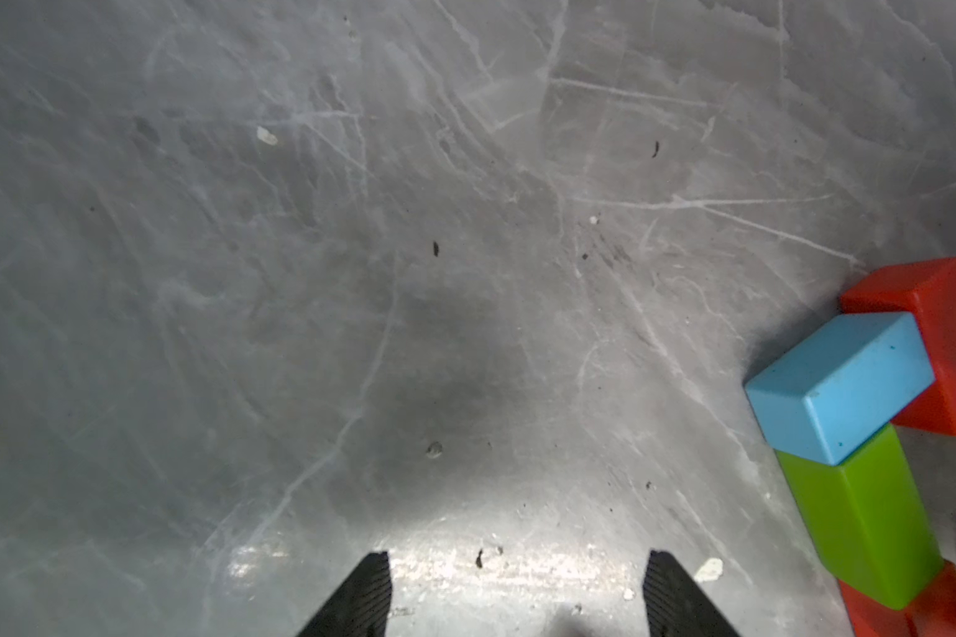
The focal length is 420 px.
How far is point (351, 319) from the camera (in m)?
0.13
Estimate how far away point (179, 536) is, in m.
0.12
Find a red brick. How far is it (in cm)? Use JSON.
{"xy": [928, 289], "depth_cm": 15.5}
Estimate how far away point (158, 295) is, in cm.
11.9
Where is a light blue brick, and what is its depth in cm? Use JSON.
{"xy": [833, 390], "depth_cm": 14.6}
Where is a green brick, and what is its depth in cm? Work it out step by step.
Pixel: (858, 499)
Edges: (843, 462), (900, 609)
Size in the image = sqrt((900 - 843)^2 + (609 - 462)^2) = 158 px
Real size: about 5.9 cm
Distance = focal length * real size / size in the image = 420 * 5.9 / 158 = 15.7 cm
